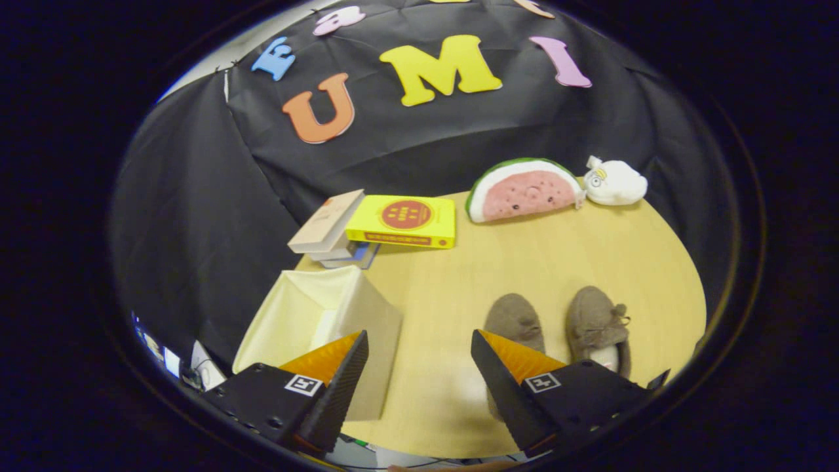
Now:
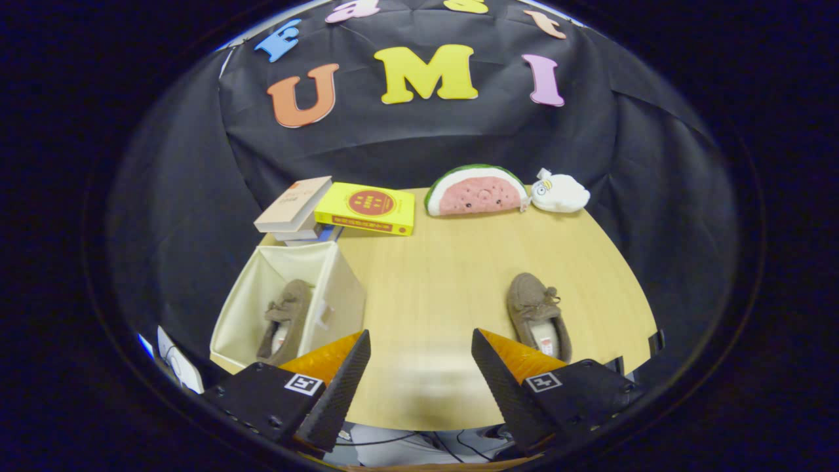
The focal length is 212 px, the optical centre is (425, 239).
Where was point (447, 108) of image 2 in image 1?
[473, 102]
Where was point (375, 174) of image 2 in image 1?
[412, 182]
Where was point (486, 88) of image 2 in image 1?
[508, 76]
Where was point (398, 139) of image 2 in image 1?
[430, 142]
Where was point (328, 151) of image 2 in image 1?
[360, 163]
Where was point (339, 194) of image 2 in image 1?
[371, 208]
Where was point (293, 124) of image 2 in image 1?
[318, 139]
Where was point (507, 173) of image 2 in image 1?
[554, 165]
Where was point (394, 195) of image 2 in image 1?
[431, 203]
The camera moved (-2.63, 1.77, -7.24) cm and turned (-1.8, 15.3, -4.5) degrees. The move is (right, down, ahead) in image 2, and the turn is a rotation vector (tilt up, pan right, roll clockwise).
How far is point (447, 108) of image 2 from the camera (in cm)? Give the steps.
In image 1: (473, 102)
Lens distortion: too large to triangulate
Depth by eye ~ 64.6 cm
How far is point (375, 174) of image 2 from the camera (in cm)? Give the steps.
In image 1: (412, 182)
Lens distortion: too large to triangulate
Depth by eye ~ 83.0 cm
